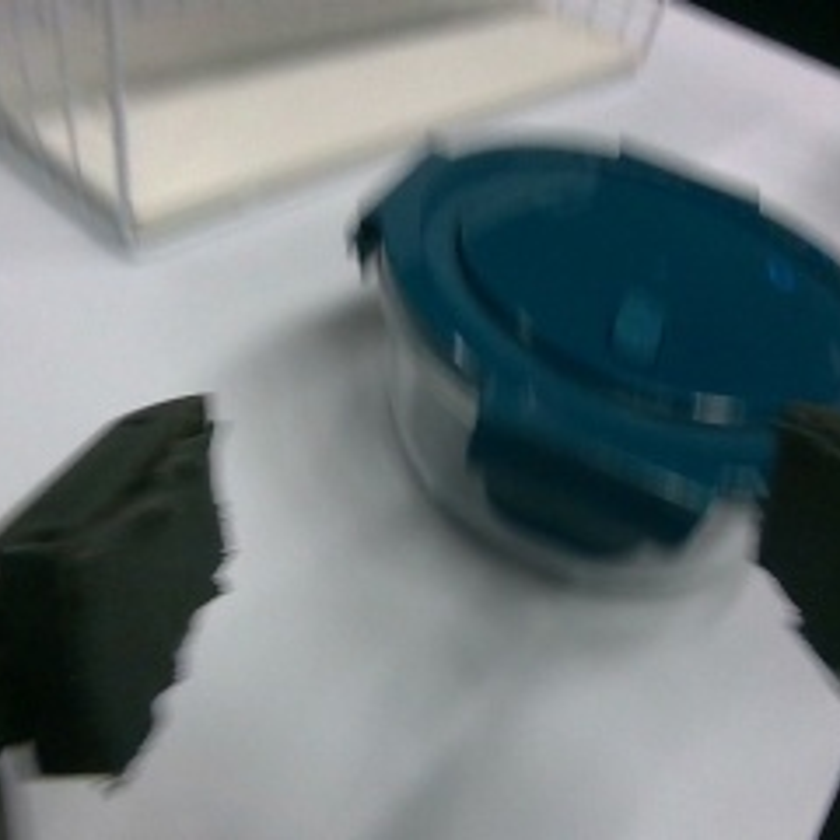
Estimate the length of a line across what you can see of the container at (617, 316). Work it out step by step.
True size ≈ 13.7 cm
Edges: (405, 444), (802, 237)
Size in pixels = √((802 − 405)² + (444 − 237)²) = 448 px
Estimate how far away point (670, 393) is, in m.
0.171
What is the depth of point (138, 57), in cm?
34.4
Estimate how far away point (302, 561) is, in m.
0.196
